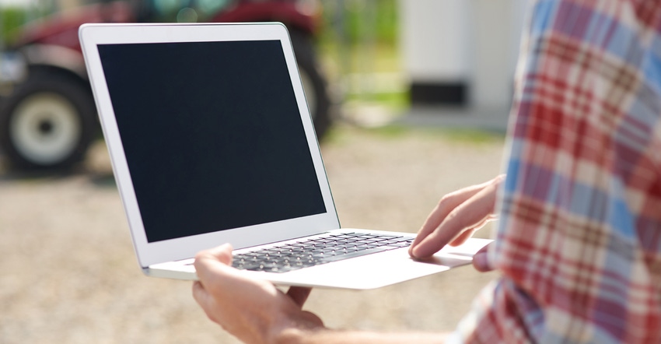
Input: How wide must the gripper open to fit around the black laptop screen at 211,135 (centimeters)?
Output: 24.2 cm wide.
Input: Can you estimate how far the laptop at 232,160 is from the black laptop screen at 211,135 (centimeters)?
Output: 3.0 cm or so.
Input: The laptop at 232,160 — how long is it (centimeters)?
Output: Roughly 36.1 cm at its longest.
